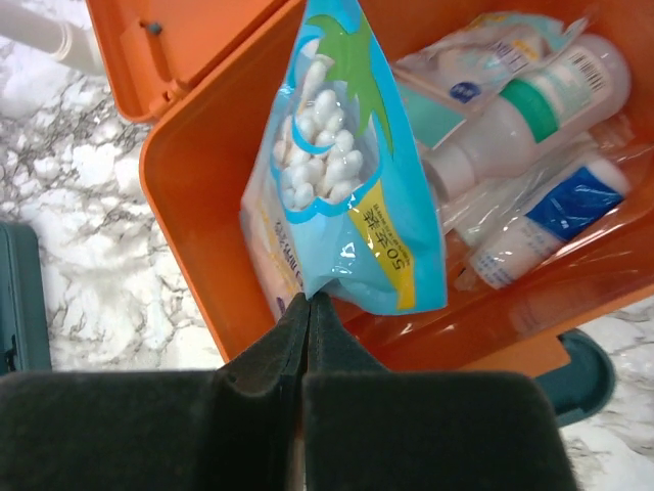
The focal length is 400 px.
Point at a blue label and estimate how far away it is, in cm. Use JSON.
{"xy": [582, 198], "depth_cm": 19.5}
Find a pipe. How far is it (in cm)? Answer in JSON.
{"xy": [72, 45], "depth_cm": 31.4}
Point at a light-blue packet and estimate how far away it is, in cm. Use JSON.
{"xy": [364, 244], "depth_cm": 12.4}
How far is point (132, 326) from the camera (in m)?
0.36
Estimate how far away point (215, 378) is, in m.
0.04
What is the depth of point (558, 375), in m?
0.14
